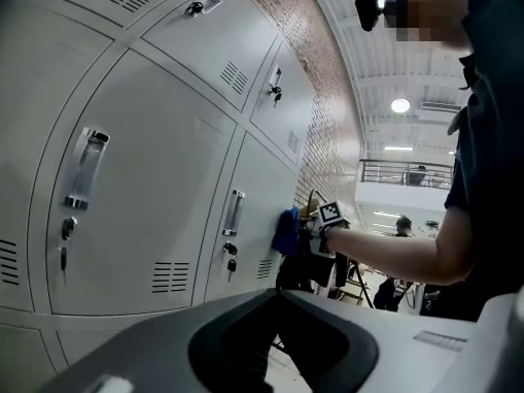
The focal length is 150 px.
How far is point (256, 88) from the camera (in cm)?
34.4
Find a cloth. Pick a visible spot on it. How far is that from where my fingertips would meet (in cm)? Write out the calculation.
Where the fingertips would meet: pixel (288, 287), depth ≈ 11.0 cm
Cloth: pixel (285, 230), depth ≈ 51.5 cm
Forward = object depth - fingertip depth = 51.5 - 11.0 = 40.5 cm
Right of the fingertips ≈ 1.9 cm
Down from the fingertips ≈ -0.6 cm
Total distance = sqrt(forward^2 + right^2 + down^2) = sqrt(40.5^2 + 1.9^2 + (-0.6)^2) = 40.5 cm
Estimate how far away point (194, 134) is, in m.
0.246
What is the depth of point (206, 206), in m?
0.292
